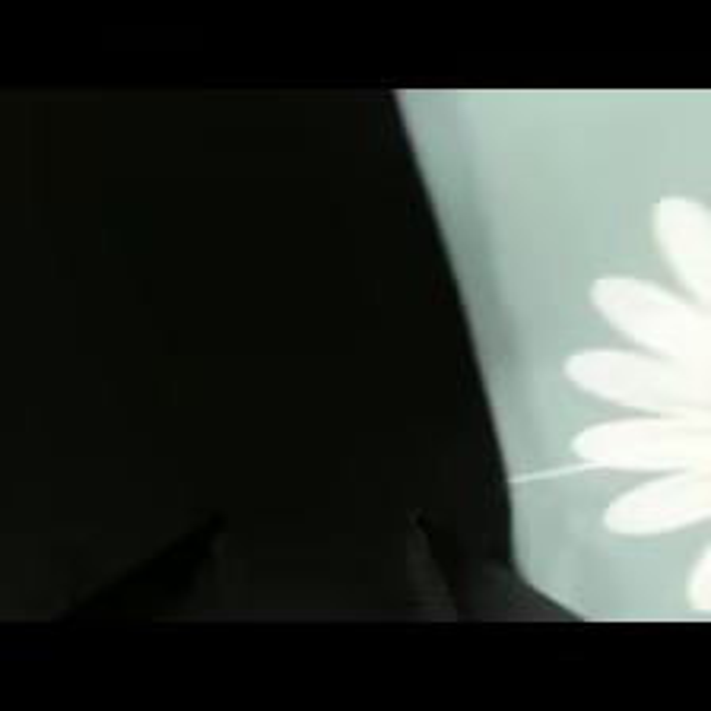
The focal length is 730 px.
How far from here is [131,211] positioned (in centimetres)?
20.5

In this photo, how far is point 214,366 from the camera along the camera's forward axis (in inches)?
8.27

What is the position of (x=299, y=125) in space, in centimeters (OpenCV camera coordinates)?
(-0.2, -7.3, 19.8)

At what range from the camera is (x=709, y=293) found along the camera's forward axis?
0.17 meters

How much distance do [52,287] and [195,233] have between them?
45 mm

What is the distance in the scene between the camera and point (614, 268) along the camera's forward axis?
183mm

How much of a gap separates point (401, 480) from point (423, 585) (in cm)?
4.3

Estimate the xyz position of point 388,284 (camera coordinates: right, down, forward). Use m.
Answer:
(0.022, -0.031, 0.203)

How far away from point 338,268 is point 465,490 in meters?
0.07

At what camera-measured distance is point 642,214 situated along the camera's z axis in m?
0.18

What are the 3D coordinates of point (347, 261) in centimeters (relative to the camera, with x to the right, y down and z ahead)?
(1.1, -3.7, 20.3)

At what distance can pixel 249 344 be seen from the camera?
208mm

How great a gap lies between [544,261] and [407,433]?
2.37 inches

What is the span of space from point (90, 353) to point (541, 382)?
12.8 cm

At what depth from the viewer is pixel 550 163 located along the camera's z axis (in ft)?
0.60

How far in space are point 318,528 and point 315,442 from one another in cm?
2.7

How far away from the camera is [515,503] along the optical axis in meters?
0.21

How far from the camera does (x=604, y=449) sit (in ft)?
0.65
